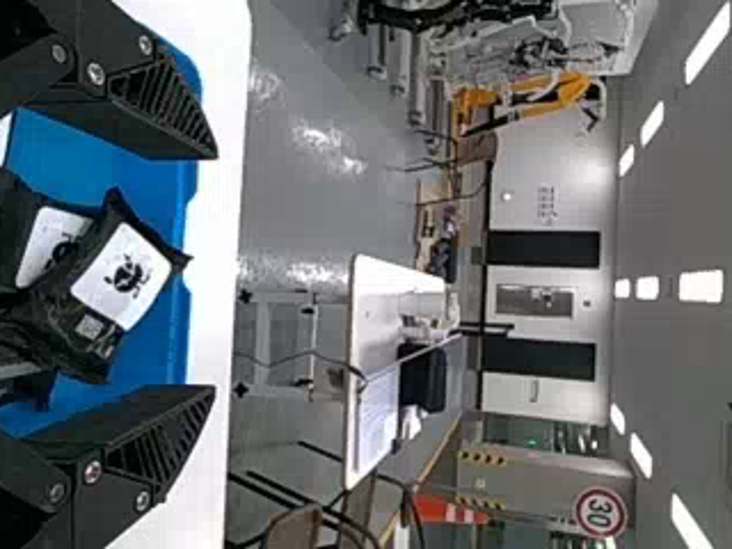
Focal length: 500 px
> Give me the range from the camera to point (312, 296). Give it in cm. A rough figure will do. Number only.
140
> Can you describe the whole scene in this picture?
The photo is turned on its side and shows a large indoor room with a grey floor and bright ceiling lights. Close to the camera, black gripper fingers reach over a blue bin holding black packets with white labels. Further back there are a white table, some chairs, a yellow robotic arm and a round speed sign.
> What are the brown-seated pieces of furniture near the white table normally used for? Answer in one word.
Sitting
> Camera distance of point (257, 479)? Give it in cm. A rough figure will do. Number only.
207
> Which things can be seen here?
There are black gripper fingers, a blue bin, black packets with white labels, a white table, chairs, a yellow robotic arm, a traffic cone, a round sign and ceiling lights.
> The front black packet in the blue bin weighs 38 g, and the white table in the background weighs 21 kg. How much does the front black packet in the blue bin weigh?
The front black packet weighs 38 g.
